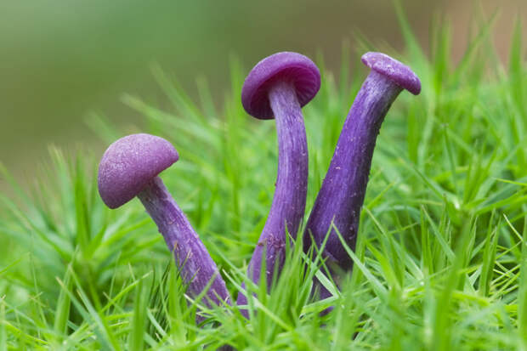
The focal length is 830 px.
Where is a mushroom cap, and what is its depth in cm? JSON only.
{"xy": [132, 167], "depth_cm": 18.1}
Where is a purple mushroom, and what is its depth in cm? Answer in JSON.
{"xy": [291, 189], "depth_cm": 19.2}
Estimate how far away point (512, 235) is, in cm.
21.0
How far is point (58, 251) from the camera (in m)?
0.225
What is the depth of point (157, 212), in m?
0.193
